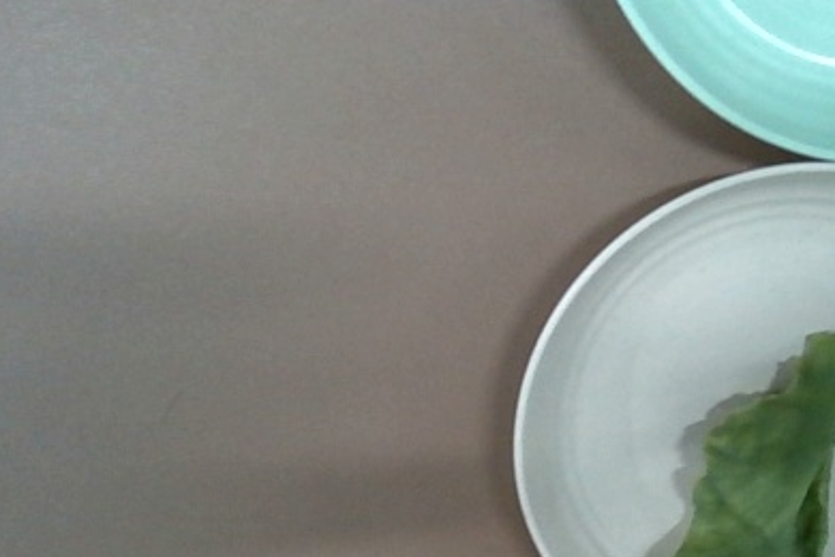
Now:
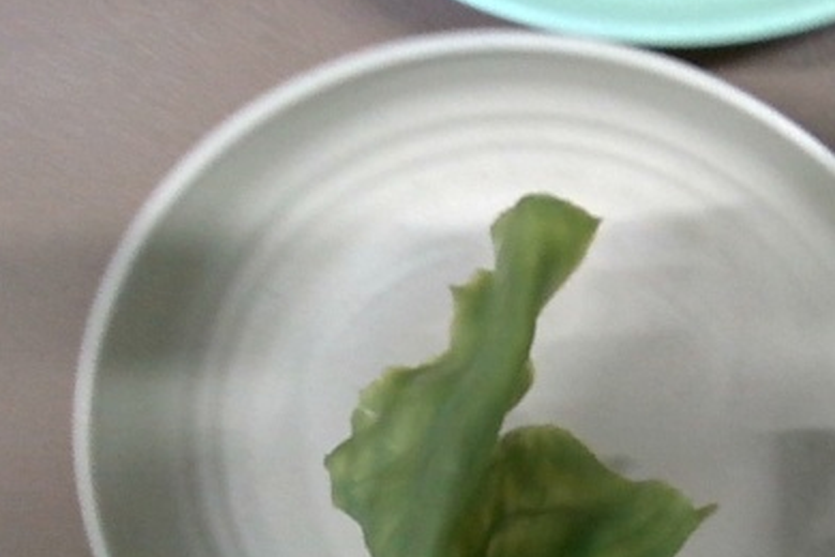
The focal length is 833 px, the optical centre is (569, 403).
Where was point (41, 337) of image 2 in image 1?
[443, 361]
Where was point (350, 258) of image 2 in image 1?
[670, 292]
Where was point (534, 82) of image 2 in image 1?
[809, 184]
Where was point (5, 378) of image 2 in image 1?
[414, 391]
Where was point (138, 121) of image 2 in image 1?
[524, 214]
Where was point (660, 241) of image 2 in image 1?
out of view
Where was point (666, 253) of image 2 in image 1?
out of view
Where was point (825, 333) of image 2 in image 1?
out of view
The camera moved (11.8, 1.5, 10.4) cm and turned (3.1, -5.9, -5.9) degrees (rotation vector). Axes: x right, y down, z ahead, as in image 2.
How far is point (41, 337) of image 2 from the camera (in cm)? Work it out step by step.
In image 1: (443, 361)
Lens distortion: small
Corrected for the turn = (443, 361) rotated by (-3.1, 5.9, 5.9) degrees = (532, 398)
Shift in x = 532 − 41 = 491 px
Pixels from centre = 532 − 569 = -37 px
Depth = (focal length × move right − pixels from centre × move ahead) ÷ shift = (833 × 11.8 − (-37) × 10.4) ÷ 491 = (9829.4 − (-384.8)) ÷ 491 = 10214.2 ÷ 491 = 20.8 cm
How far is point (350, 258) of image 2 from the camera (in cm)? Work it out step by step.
In image 1: (670, 292)
Lens distortion: small
Corrected for the turn = (670, 292) rotated by (-3.1, 5.9, 5.9) degrees = (766, 351)
Shift in x = 766 − 350 = 416 px
Pixels from centre = 766 − 569 = 197 px
Depth = (focal length × move right − pixels from centre × move ahead) ÷ shift = (833 × 11.8 − 197 × 10.4) ÷ 416 = (9829.4 − 2048.8) ÷ 416 = 7780.6 ÷ 416 = 18.7 cm
